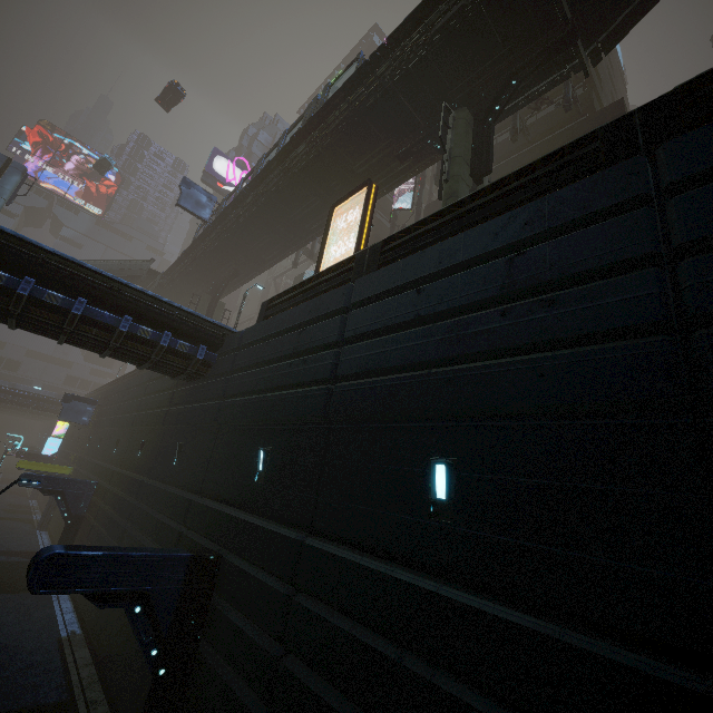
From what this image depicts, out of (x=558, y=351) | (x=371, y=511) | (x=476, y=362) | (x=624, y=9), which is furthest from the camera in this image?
(x=624, y=9)

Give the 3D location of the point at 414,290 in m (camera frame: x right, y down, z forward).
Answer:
(1.19, -1.35, 7.26)

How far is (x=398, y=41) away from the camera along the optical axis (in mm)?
14406

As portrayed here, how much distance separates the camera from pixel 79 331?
11.8 metres

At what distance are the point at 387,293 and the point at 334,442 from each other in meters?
3.47

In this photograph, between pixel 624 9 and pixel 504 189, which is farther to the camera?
pixel 624 9

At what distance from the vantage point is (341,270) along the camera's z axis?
10.7m

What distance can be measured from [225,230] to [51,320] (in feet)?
56.7

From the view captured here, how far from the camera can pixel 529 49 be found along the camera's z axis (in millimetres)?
13133

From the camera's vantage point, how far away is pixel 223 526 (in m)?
9.27

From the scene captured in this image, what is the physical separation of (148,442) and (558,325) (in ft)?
62.1

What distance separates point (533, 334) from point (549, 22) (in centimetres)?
1423

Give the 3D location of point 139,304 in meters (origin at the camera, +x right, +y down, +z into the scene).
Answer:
(-7.55, -1.81, 12.42)

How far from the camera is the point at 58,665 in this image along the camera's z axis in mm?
11812

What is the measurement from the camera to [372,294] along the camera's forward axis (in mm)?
8258

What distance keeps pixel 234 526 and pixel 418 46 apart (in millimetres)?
17976

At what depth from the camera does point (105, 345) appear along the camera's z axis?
1239 centimetres

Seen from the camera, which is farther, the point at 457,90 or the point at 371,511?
the point at 457,90

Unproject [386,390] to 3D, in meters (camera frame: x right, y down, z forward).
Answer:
(0.56, 0.65, 6.81)

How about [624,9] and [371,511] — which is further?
[624,9]

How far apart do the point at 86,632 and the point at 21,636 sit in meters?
2.02

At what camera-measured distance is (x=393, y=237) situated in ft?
30.9

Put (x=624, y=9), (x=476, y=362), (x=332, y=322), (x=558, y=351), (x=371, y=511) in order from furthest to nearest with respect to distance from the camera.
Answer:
(x=624, y=9)
(x=332, y=322)
(x=371, y=511)
(x=476, y=362)
(x=558, y=351)
